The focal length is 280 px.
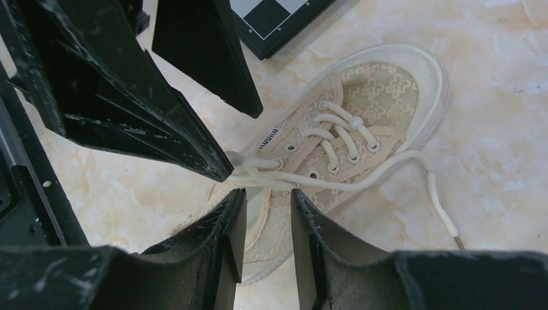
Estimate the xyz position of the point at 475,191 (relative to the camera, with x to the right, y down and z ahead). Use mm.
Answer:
(158, 27, 217)

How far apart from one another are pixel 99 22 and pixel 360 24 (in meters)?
0.25

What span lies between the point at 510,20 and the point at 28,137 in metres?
0.54

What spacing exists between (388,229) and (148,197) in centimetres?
23.1

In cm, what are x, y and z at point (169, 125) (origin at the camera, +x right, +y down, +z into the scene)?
(-4.5, -1.3, 11.9)

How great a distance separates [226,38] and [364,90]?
0.395ft

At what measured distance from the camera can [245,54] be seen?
29.3 centimetres

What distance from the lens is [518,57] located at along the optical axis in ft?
0.75

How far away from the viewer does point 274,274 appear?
9.50 inches

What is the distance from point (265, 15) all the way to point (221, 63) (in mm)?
149

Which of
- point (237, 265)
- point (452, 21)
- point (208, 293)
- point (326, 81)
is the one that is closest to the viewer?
point (208, 293)

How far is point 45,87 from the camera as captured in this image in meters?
0.10

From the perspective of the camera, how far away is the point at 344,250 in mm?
73

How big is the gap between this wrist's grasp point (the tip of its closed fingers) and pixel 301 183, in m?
0.04

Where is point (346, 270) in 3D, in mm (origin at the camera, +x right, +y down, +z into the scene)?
(11, 17, 42)

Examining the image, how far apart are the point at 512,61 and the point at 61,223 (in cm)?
47.5

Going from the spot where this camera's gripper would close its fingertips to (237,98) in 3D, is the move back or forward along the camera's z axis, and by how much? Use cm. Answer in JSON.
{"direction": "forward", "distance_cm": 2.1}

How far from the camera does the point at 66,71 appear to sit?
104 mm

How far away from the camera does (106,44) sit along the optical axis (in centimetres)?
8.6

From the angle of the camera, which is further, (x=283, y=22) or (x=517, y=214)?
(x=283, y=22)

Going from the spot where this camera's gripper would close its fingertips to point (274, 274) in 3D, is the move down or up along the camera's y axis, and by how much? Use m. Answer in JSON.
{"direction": "down", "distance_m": 0.082}

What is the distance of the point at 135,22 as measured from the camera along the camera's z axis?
130 mm

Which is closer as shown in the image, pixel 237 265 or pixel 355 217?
pixel 237 265

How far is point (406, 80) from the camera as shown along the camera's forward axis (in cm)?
19.9

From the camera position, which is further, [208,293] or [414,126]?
[414,126]

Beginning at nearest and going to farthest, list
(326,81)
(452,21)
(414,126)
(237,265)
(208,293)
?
(208,293) < (237,265) < (414,126) < (326,81) < (452,21)

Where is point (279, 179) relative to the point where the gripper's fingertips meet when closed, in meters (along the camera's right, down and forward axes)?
(0.007, -0.007, 0.026)
